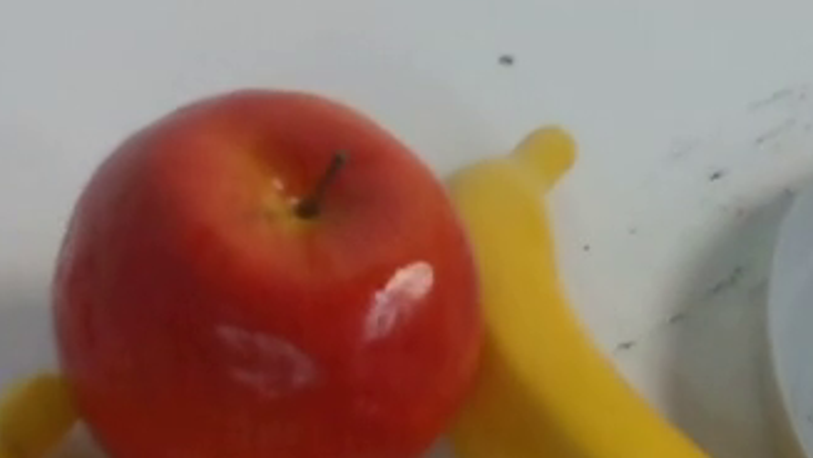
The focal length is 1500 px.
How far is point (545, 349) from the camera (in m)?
0.31
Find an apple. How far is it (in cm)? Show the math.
Pixel: (272, 317)
Edge pixels: (63, 371), (464, 237)
Size in the image = sqrt((464 - 63)^2 + (371 - 237)^2) = 423 px
True size: about 7.8 cm
Distance = focal length * true size / size in the image = 1500 * 7.8 / 423 = 27.7 cm
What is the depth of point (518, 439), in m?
0.30
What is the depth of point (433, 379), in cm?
27.6
